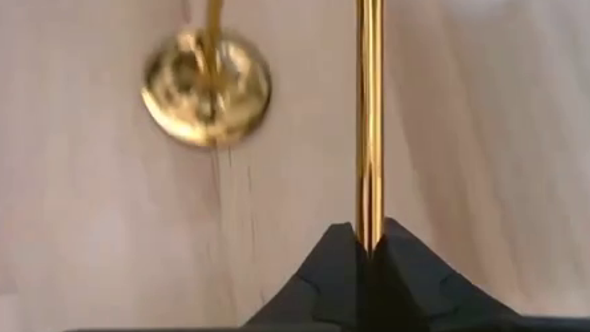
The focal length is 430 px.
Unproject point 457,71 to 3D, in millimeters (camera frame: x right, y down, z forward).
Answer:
(107, -63, 275)

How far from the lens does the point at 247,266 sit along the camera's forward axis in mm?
220

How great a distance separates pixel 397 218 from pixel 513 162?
0.296 ft

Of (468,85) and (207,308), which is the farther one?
(468,85)

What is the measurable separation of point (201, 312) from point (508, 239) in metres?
0.180

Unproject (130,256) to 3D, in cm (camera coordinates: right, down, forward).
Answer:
(-7.8, 4.4, 21.1)

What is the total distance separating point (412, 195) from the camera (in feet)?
0.809

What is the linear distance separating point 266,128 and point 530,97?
0.599 feet

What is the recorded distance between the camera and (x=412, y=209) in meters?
0.245

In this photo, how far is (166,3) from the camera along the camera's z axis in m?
0.249

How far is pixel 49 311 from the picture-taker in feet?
0.652

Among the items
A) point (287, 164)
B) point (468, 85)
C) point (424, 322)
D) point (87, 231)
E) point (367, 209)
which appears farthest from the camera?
point (468, 85)

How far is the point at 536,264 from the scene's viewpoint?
0.822ft

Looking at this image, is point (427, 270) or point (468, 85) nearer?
point (427, 270)

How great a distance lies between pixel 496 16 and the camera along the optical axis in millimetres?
294

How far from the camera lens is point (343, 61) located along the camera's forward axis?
261 millimetres
